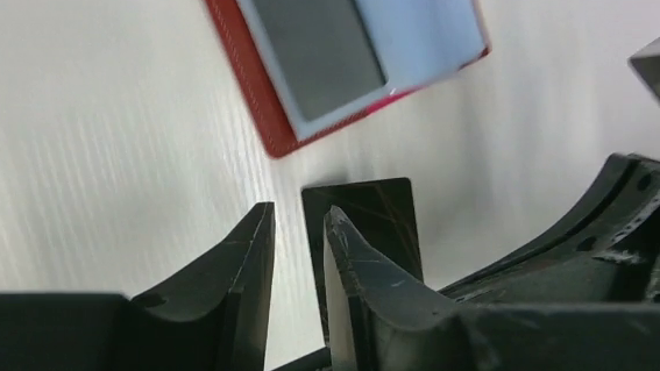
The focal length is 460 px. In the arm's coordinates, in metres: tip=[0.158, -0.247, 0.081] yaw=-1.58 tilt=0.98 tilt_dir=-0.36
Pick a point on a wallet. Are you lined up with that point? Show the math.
Wallet: at (346, 8)
Where the gripper would land if lowered vertically: (230, 204)
Gap right in the picture ≈ 0.054 m
Gap up in the picture ≈ 0.097 m
Picture right, in the arm's axes = (cos(yaw), sin(yaw)) = (cos(-1.58), sin(-1.58)) = (-0.009, -1.000)
Picture up, in the arm's axes = (-sin(yaw), cos(yaw)) = (1.000, -0.009)
Move = gap right × picture right + gap up × picture up = 0.054 × (-0.009, -1.000) + 0.097 × (1.000, -0.009) = (0.097, -0.055) m
Goal = tip + move = (0.158, -0.247) + (0.097, -0.055) = (0.255, -0.302) m
Distance to move = √(0.097² + (-0.055)²) = 0.112 m
Lined up (within 0.02 m)? 0.112 ≥ 0.02, so no
